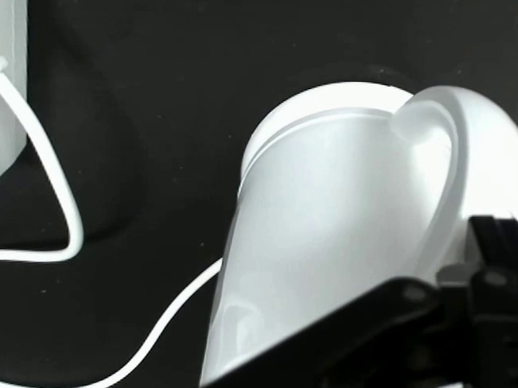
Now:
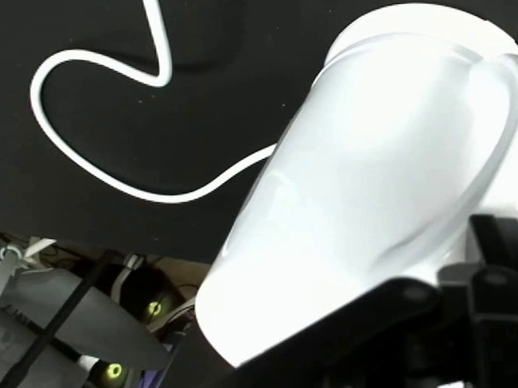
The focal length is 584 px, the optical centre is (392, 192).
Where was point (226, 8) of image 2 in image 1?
[124, 162]
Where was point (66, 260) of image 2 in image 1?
out of view
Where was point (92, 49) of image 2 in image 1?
out of view
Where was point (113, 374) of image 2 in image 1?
out of view
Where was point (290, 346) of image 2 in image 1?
on the gripper
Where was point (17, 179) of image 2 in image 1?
out of view
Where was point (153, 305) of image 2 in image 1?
out of view
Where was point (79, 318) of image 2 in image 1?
out of view
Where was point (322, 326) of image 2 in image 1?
on the gripper
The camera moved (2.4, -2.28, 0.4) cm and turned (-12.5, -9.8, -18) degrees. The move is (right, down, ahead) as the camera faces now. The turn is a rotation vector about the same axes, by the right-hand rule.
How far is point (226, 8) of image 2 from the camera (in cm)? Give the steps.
Same point in image 1: (124, 162)
Lens distortion: small
With the camera's turn undone = (124, 162) rotated by (12.5, 9.8, 18) degrees = (268, -28)
Disparity in x = 268 - 226 = 42 px
Pixels from centre = 268 - 392 = -124 px
Depth = (focal length · move right - pixels from centre · move ahead) / disparity = (584 · 2.4 - (-124) · 0.4) / 42 = (1401.6 - (-49.6)) / 42 = 1451.2 / 42 = 34.6 cm
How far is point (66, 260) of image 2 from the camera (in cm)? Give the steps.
Same point in image 1: out of view, so can't triangulate
Estimated depth ≈ 256.0 cm
